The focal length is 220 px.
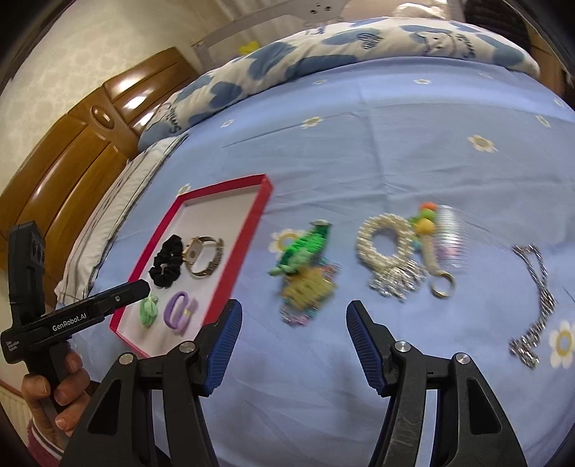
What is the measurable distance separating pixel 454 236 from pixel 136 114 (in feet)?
4.774

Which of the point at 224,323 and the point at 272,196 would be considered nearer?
the point at 224,323

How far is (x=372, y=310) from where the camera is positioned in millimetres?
173

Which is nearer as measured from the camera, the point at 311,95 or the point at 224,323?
the point at 224,323

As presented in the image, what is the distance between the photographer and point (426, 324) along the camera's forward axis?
0.147 meters

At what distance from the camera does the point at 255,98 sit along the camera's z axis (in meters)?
0.677

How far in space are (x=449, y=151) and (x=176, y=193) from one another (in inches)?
21.61

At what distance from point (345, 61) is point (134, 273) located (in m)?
0.859

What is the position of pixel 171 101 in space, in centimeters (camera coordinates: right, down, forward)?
(-59.5, -71.7, 79.5)

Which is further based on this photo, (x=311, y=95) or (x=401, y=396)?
(x=311, y=95)

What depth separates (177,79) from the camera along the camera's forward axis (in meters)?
1.067

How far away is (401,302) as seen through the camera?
167 millimetres

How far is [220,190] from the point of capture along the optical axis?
0.360m

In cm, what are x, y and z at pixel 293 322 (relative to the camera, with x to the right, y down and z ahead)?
(0.1, 6.8, 19.3)

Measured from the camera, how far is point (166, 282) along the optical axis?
0.282 m

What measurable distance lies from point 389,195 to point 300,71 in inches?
27.91

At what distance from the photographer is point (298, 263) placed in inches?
7.26
